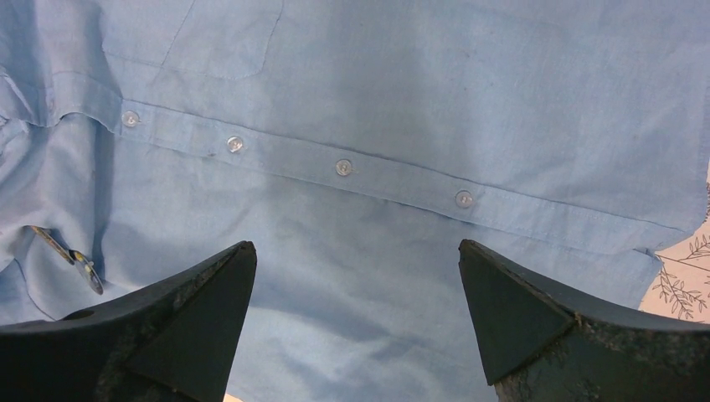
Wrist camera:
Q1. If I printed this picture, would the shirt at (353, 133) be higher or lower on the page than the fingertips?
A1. Higher.

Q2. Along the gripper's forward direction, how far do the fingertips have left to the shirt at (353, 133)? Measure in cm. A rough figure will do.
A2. 13

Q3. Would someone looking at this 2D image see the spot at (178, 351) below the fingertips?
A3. Yes.

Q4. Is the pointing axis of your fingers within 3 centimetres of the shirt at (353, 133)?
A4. No.

